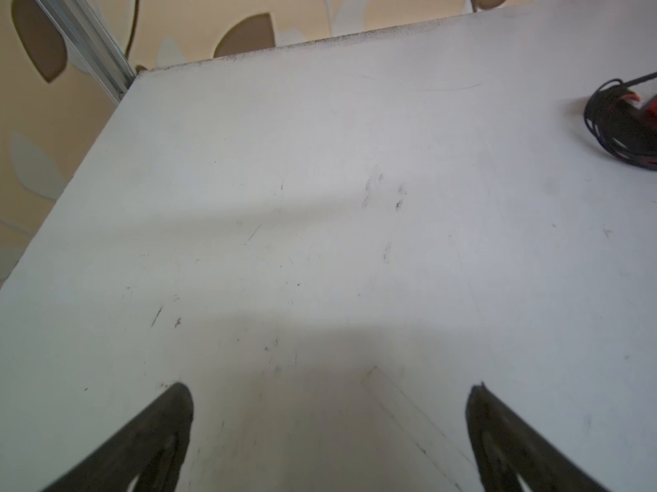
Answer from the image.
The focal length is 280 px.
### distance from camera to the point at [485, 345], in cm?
The point at [485, 345] sits about 14.7 centimeters away.

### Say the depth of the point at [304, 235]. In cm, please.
The point at [304, 235] sits about 20.2 centimeters away.

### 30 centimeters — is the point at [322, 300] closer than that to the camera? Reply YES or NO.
YES

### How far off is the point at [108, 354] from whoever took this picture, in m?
Looks like 0.176 meters.

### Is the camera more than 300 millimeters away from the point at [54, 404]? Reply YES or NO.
NO

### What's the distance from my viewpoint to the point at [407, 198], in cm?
I'd say 20.6 centimeters.

